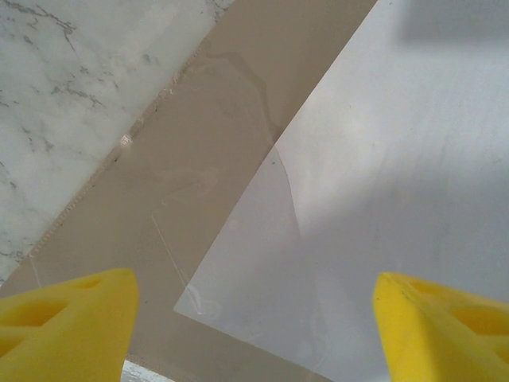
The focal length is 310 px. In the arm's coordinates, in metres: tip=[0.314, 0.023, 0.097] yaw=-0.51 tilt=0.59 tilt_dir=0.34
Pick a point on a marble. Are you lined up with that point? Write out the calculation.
Marble: pixel (85, 64)
Where the gripper would land: (195, 230)
Offset right in the image ≈ -0.052 m
Offset up in the image ≈ 0.084 m
Image right, in the arm's axes = (cos(yaw), sin(yaw)) = (cos(-0.51), sin(-0.51)) = (0.873, -0.488)
Image up, in the arm's axes = (-sin(yaw), cos(yaw)) = (0.488, 0.873)
Move = offset right * image right + offset up * image up = -0.052 * (0.873, -0.488) + 0.084 * (0.488, 0.873) = (-0.004, 0.099) m
Target = tip + move = (0.314, 0.023) + (-0.004, 0.099) = (0.310, 0.122) m
Distance to move = sqrt((-0.004)^2 + 0.099^2) = 0.099 m
Lined up (within 0.02 m)? 0.099 >= 0.02, so no
